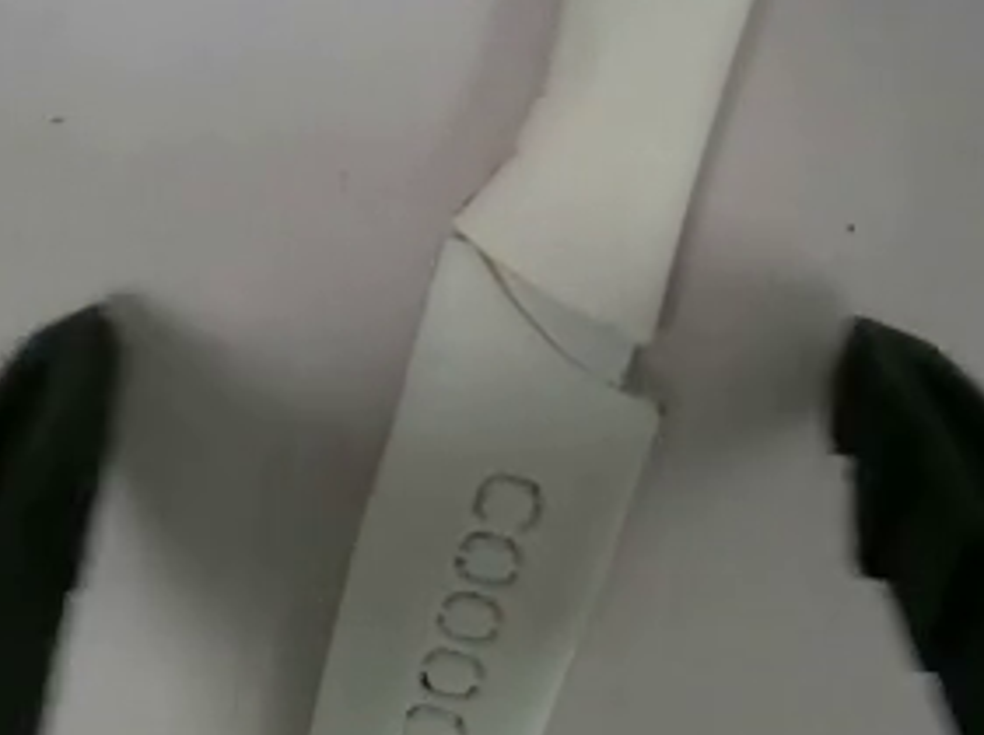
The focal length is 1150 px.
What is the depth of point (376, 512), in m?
0.124
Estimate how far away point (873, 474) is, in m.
0.111
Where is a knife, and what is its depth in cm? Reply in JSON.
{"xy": [520, 446], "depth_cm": 12.2}
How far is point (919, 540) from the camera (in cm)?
10.3
